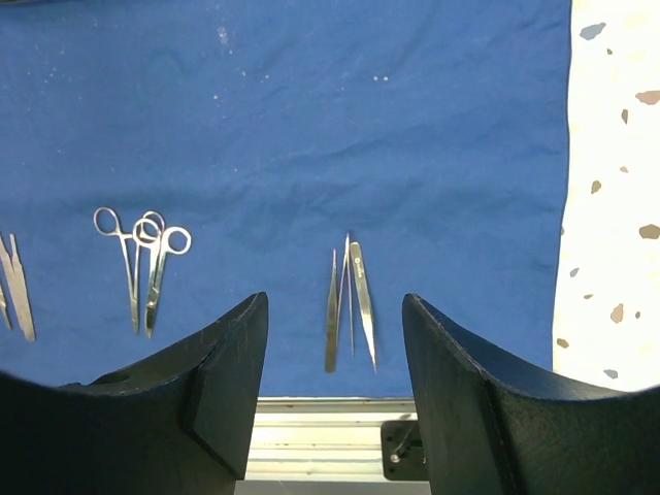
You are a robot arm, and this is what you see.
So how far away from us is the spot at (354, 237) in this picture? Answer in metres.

0.381 metres or so.

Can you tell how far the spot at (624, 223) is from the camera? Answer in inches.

Close to 14.1 inches.

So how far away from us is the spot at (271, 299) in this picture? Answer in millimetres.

Depth: 408 millimetres.

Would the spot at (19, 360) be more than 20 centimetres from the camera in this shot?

Yes

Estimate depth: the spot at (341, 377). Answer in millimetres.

I'd estimate 423 millimetres.

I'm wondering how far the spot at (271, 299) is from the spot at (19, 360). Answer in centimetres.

Approximately 31.7 centimetres.

